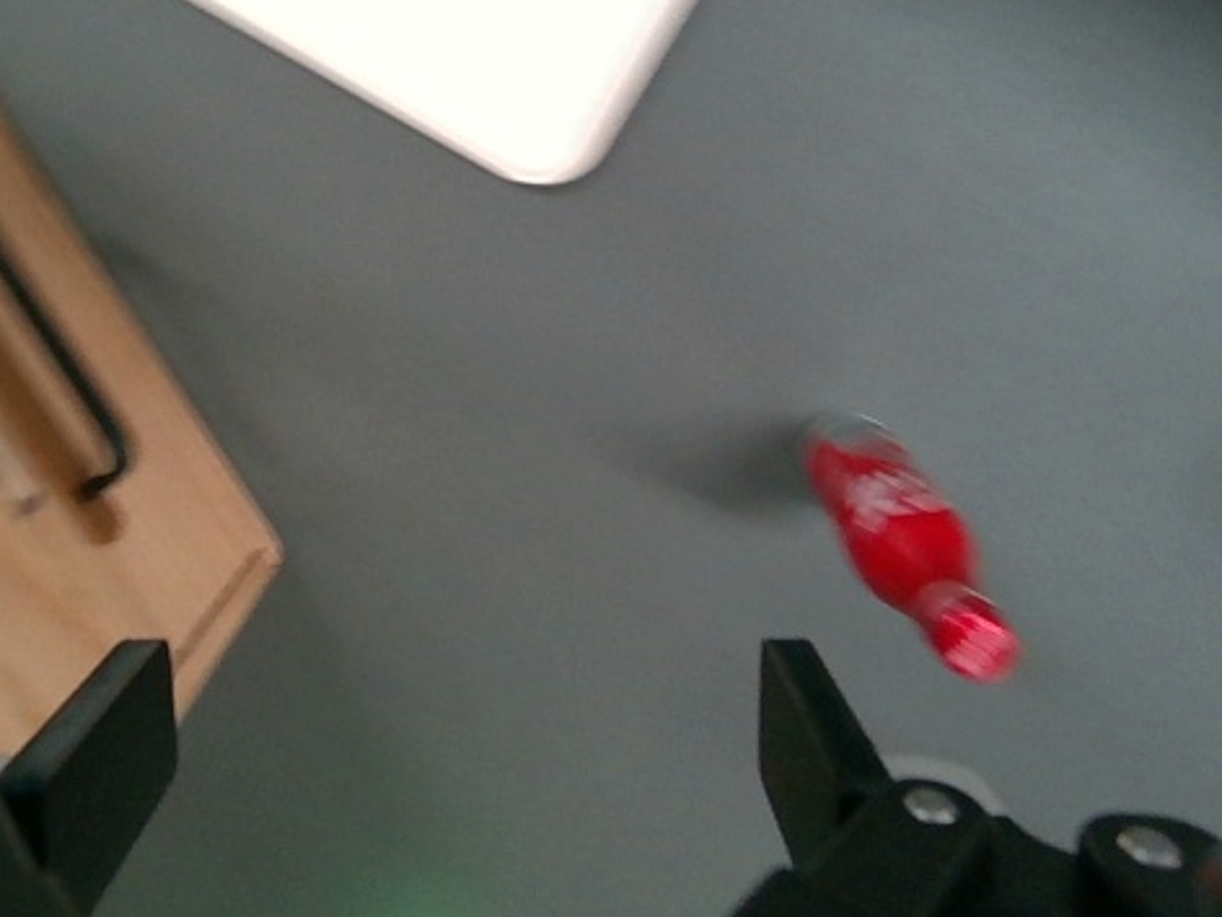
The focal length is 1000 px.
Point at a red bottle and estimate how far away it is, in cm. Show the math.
Location: (910, 547)
Endpoints: (867, 585), (956, 511)
Apparent size = sqrt((956 - 867)^2 + (585 - 511)^2) = 116 px
Real size ≈ 5.1 cm
Distance from the camera = focal length * real size / apparent size = 1000 * 5.1 / 116 = 44.0 cm
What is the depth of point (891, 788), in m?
0.10
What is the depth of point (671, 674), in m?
0.59
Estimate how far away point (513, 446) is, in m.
0.56
